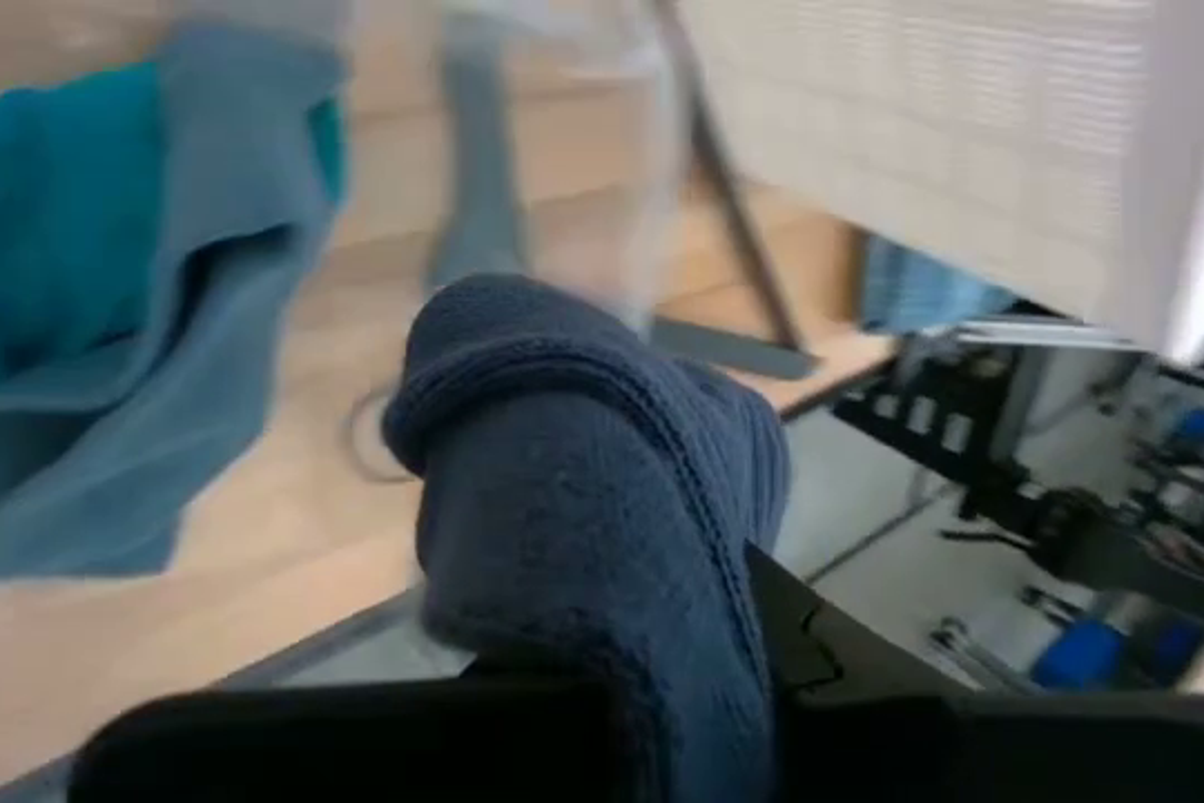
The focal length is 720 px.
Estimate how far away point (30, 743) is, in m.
0.273
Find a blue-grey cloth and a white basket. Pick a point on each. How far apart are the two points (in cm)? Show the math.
Blue-grey cloth: pixel (76, 456), depth ≈ 20.0 cm
White basket: pixel (1013, 130), depth ≈ 21.6 cm
Difference in the image plane ≈ 28.9 cm
Depth difference = 21.6 − 20.0 = 1.6 cm
Total distance = √(difference in the image plane² + depth difference²) = √(28.9² + 1.6²) = 28.9 cm
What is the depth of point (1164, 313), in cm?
22.0
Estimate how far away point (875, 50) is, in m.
0.238
